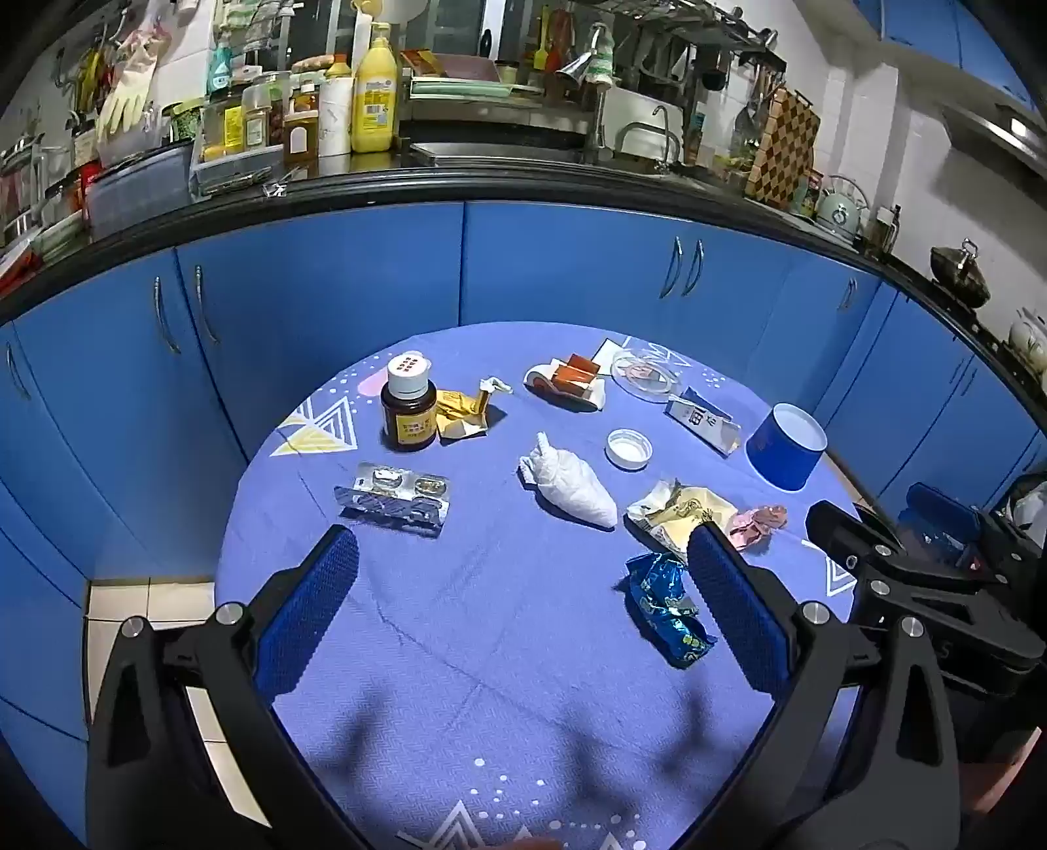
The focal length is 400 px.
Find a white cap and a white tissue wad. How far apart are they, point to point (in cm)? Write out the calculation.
White cap: pixel (409, 370), depth ≈ 28.3 cm
White tissue wad: pixel (561, 476), depth ≈ 28.1 cm
Offset in the image plane ≈ 13.3 cm
Depth offset = 28.3 - 28.1 = 0.2 cm
Distance = √(offset in the image plane² + depth offset²) = √(13.3² + 0.2²) = 13.3 cm
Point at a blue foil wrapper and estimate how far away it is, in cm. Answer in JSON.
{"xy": [656, 577], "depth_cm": 22.1}
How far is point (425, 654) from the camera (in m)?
0.200
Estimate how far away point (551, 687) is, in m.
0.194
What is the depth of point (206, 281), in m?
0.359
